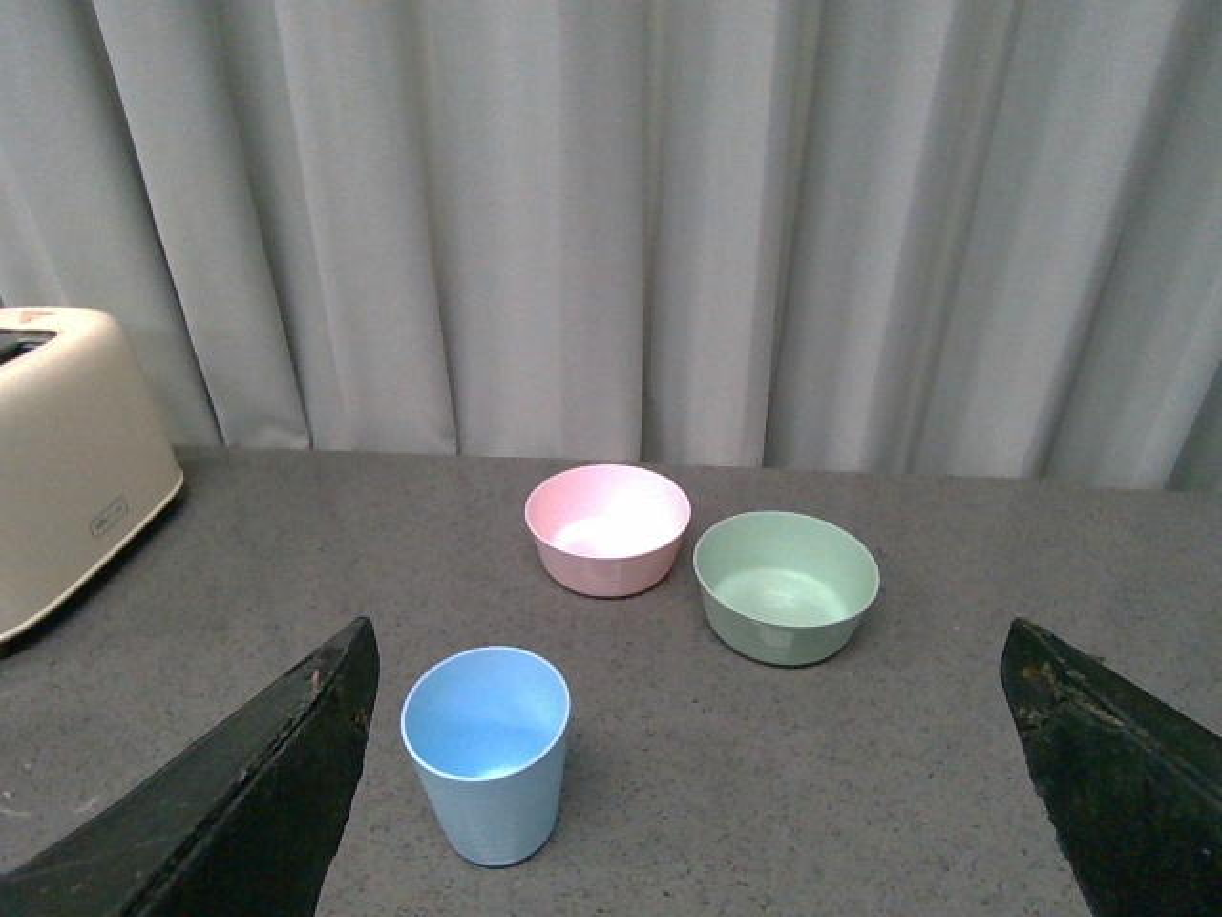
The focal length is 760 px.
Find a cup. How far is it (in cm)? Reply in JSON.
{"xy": [485, 715], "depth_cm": 39.4}
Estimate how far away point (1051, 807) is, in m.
0.089
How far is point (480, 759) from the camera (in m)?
0.401
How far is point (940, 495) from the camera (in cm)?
65.4
